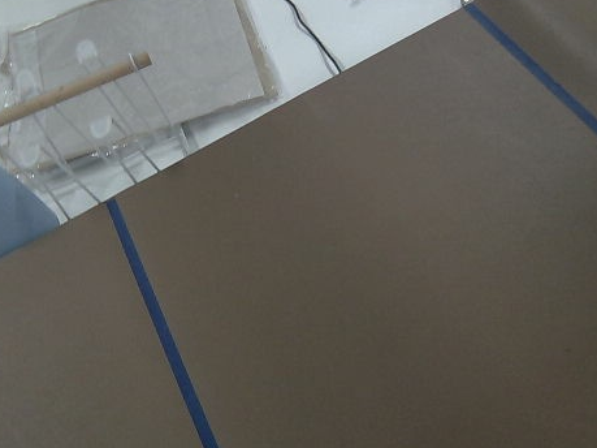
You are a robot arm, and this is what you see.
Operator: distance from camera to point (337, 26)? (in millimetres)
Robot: Looks like 763 millimetres.
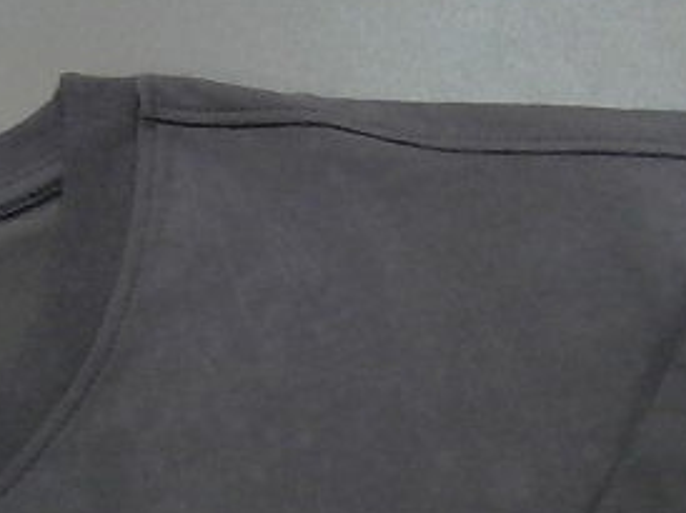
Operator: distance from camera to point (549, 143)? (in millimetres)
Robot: Looks like 264 millimetres.
